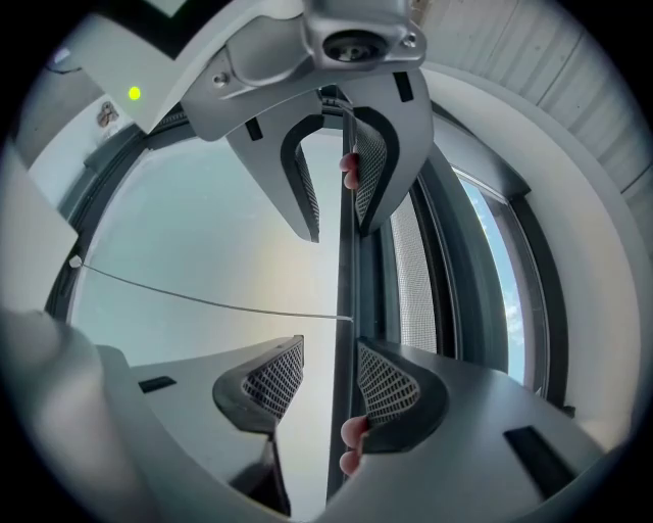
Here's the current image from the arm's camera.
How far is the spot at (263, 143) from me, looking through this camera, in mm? Roughly 60 mm.
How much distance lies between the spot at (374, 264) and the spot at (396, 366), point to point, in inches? They're about 2.9 in apart.
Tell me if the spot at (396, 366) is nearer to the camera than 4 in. yes
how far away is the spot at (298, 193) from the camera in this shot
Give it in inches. Looks like 3.5 in.
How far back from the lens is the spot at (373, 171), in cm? About 8.9 cm from the camera.
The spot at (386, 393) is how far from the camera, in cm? It's 6.1 cm away.
